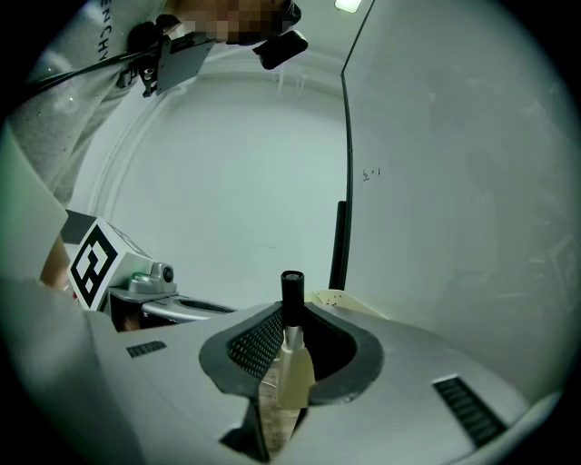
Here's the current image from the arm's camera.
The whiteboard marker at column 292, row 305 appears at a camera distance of 94 mm.
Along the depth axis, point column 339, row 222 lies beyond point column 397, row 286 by 148 mm.
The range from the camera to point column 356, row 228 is 219 mm.
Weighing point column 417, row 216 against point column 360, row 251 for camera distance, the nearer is point column 417, row 216.
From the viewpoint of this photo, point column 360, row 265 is 190 mm away.
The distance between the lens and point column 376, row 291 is 147 mm.
